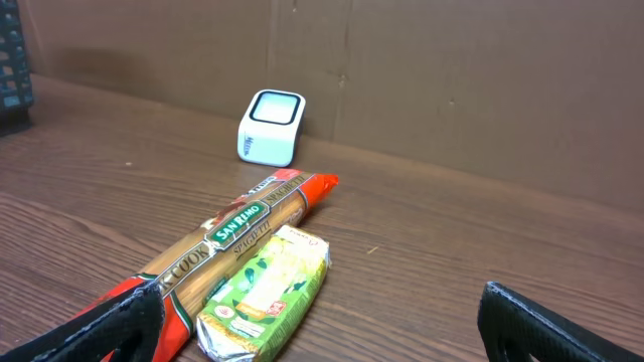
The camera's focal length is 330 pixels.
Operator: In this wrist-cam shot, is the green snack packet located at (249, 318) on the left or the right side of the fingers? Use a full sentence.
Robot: To grasp the green snack packet located at (249, 318), the jaws have to slide left.
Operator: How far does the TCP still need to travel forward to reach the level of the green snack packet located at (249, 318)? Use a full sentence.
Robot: Along the tool axis, the green snack packet located at (249, 318) sits beyond the tool tip by 106 millimetres.
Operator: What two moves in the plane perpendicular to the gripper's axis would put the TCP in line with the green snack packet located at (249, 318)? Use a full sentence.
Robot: The alignment correction needed for the green snack packet located at (249, 318) in gripper coordinates is 53 millimetres to the left and 124 millimetres down.
